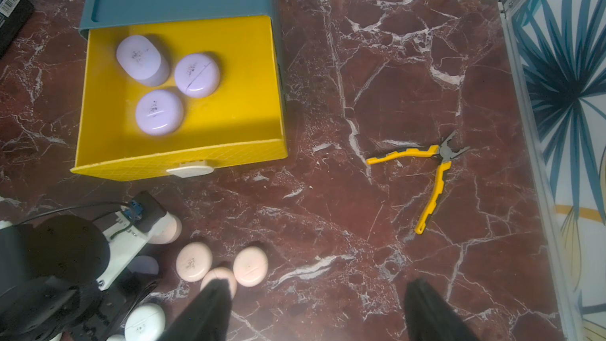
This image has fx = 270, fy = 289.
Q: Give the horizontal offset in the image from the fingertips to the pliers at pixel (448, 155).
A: Right: 21.8 cm
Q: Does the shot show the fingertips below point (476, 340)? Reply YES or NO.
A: NO
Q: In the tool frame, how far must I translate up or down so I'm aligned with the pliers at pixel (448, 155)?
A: Down: 13.4 cm
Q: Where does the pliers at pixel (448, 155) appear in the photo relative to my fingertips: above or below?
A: Above
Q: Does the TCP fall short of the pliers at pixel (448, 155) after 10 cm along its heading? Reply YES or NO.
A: YES
